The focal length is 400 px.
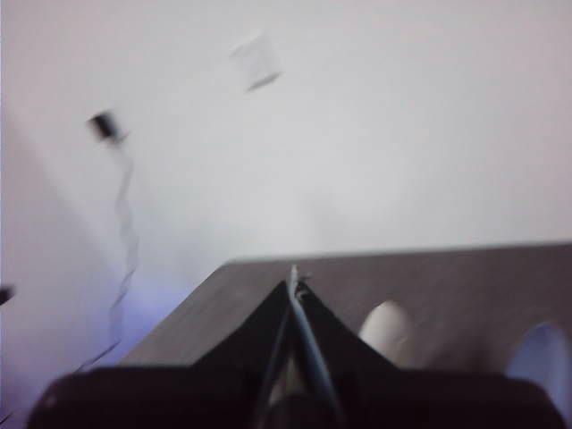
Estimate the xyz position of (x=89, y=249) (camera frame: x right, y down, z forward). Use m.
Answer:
(-0.647, 0.117, 1.290)

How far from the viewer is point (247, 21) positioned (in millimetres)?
783

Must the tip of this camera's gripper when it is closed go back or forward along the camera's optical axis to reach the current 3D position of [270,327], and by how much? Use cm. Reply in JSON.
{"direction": "back", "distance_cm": 3.7}

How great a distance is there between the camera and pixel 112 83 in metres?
1.009

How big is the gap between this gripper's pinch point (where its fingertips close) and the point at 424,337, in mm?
606

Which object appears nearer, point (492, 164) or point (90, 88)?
point (492, 164)

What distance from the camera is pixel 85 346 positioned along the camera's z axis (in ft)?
4.125

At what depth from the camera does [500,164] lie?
2.389 feet

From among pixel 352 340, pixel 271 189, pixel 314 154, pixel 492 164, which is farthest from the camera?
pixel 271 189

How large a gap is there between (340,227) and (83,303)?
858mm

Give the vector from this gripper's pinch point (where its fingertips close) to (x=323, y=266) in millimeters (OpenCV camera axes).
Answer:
(75, 108, 870)

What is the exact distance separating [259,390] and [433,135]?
2.466ft

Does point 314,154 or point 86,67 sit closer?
point 314,154

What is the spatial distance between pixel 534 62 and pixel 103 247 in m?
1.258

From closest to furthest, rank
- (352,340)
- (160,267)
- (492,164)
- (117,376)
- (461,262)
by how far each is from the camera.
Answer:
(117,376)
(352,340)
(492,164)
(461,262)
(160,267)

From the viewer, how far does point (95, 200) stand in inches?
52.10

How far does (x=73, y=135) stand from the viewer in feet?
3.853

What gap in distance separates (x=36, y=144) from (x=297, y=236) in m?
0.880

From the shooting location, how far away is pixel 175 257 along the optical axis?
1290 mm

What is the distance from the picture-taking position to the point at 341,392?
6.9cm

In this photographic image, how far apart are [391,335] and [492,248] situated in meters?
0.442

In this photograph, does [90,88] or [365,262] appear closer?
[365,262]

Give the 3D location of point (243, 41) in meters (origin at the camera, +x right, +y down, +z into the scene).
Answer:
(-0.100, -0.345, 0.813)

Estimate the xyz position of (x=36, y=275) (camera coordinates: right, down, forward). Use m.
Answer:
(-0.758, 0.185, 1.195)

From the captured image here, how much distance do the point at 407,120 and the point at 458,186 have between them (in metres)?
0.165

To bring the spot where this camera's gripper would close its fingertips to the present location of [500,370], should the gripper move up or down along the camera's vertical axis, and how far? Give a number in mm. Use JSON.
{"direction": "down", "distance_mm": 192}

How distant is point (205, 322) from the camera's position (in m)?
0.980
